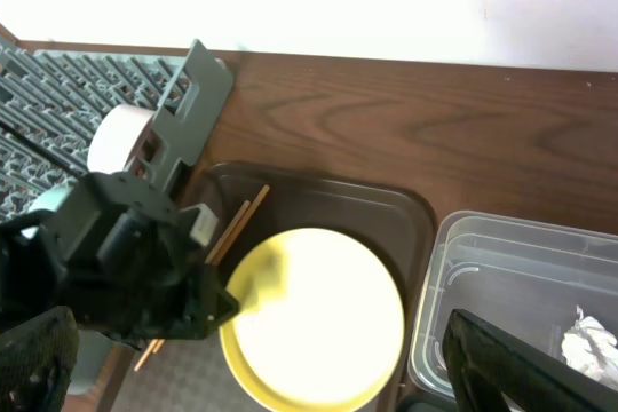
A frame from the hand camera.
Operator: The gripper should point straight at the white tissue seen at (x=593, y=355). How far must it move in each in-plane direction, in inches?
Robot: 10.3 inches to the right, 6.1 inches down
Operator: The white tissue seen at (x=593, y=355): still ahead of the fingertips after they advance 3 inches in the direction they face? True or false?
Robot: true
